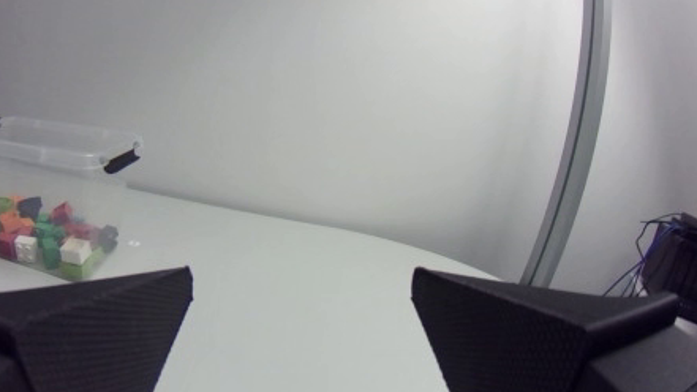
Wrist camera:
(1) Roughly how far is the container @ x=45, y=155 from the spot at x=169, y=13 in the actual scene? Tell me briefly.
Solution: My estimate is 52.0 centimetres.
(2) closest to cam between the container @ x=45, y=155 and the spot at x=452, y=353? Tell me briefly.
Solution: The spot at x=452, y=353 is nearer the lens.
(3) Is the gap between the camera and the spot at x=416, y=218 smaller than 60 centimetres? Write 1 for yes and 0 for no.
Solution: 0
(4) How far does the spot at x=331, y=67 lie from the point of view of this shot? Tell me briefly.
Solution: 73.7 centimetres or so.
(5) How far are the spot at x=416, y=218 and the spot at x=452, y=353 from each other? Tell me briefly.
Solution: Approximately 78.4 centimetres.
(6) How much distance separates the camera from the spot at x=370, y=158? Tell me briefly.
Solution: It's 80.6 centimetres away.
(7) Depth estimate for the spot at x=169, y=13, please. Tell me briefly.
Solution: Roughly 65.0 centimetres.
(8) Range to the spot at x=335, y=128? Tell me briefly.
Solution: It's roughly 77.6 centimetres from the lens.
